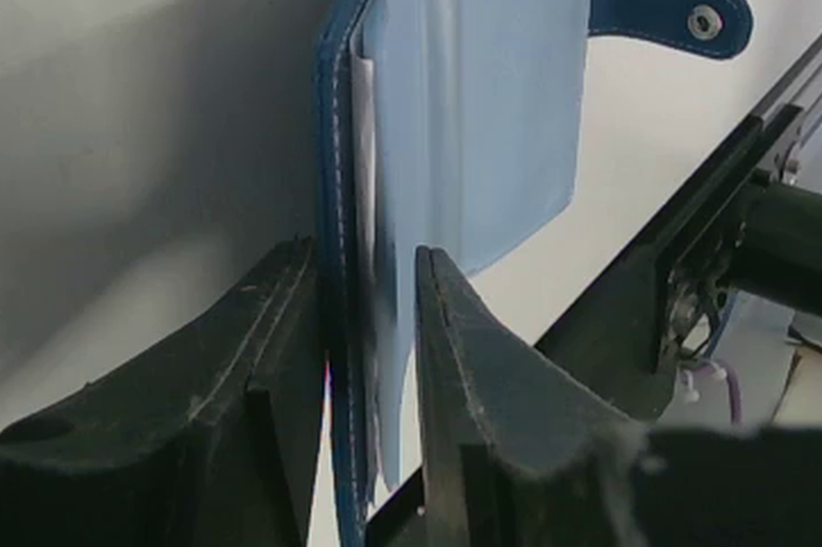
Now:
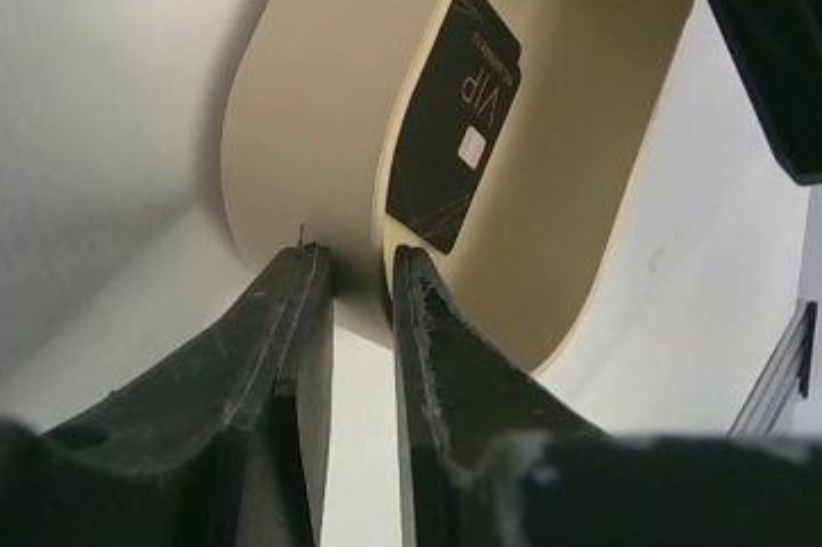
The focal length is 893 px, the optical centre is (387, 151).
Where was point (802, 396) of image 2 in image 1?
out of view
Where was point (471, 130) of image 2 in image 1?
out of view
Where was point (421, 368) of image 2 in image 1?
on the gripper
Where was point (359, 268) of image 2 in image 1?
moved
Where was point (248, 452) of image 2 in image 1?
on the gripper
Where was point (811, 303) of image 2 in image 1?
out of view
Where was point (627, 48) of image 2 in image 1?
out of view
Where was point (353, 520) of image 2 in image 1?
out of view
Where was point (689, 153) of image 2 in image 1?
out of view
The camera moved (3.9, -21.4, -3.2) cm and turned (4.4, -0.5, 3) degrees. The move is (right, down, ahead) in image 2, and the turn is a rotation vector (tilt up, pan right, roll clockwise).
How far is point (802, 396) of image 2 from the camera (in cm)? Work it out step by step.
In image 1: out of view, so can't triangulate
Depth ~ 75.3 cm
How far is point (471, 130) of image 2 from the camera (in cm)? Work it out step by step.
In image 1: out of view, so can't triangulate
Depth ~ 22.0 cm
